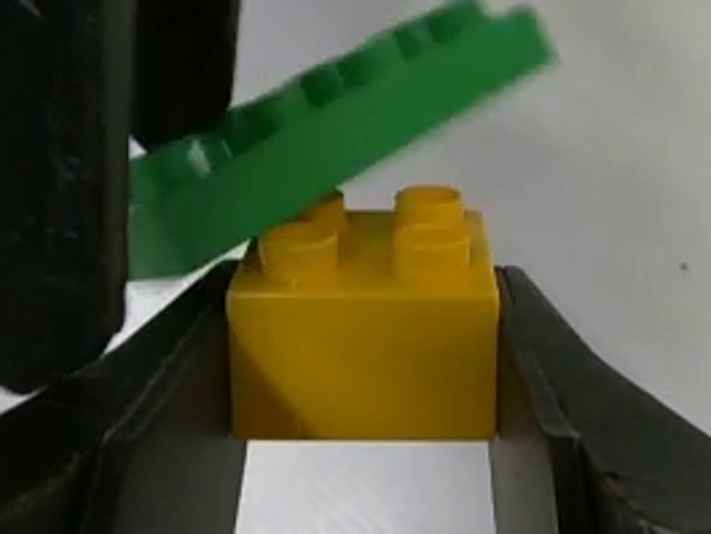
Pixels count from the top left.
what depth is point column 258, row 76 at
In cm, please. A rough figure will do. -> Point column 258, row 76 sits about 26 centimeters away.
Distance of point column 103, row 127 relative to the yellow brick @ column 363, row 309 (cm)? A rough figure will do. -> Close to 4 centimeters.
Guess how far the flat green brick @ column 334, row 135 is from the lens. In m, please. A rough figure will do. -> Roughly 0.13 meters.
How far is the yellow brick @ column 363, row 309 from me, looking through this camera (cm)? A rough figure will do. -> Its depth is about 12 centimeters.
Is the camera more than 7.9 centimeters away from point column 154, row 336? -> yep
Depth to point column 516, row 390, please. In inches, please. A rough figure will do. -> Roughly 4 inches from the viewpoint.
